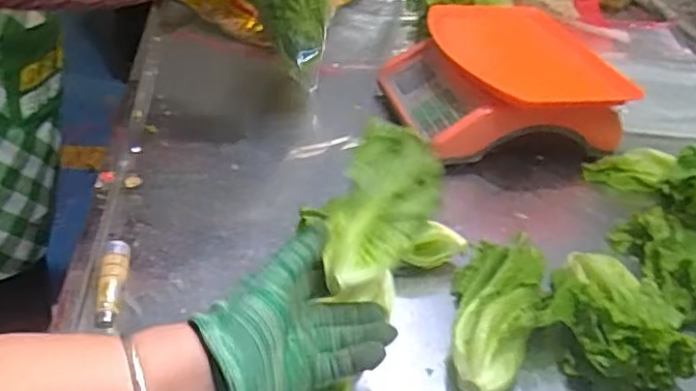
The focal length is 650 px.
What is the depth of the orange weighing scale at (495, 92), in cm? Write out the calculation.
Edges: (378, 86), (640, 87)
True size ≈ 39.1 cm
Apparent size = √((640 - 378)² + (87 - 86)²) = 262 px
Depth = focal length × true size / apparent size = 650 × 39.1 / 262 = 97.0 cm
